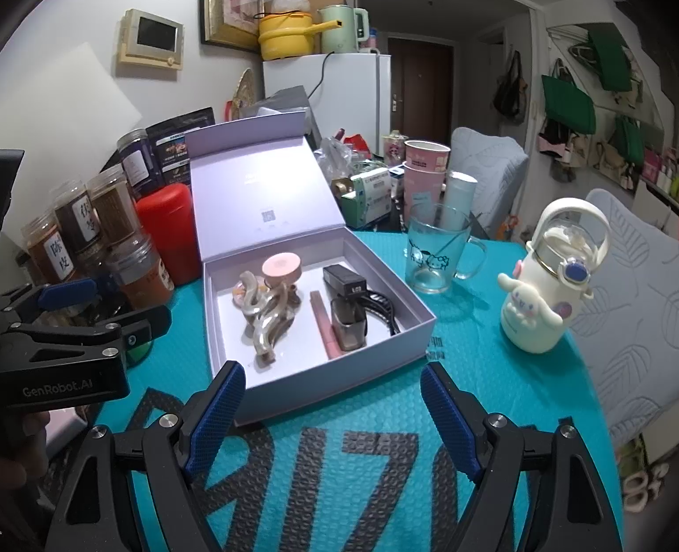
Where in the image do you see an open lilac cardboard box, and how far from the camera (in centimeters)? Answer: column 339, row 375, 24 cm
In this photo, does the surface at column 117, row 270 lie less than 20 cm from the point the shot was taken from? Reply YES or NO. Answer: NO
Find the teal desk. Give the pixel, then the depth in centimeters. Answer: column 494, row 386, 25 cm
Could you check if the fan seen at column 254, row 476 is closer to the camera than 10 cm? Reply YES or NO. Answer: I can't answer that: there isn't a fan in the photo.
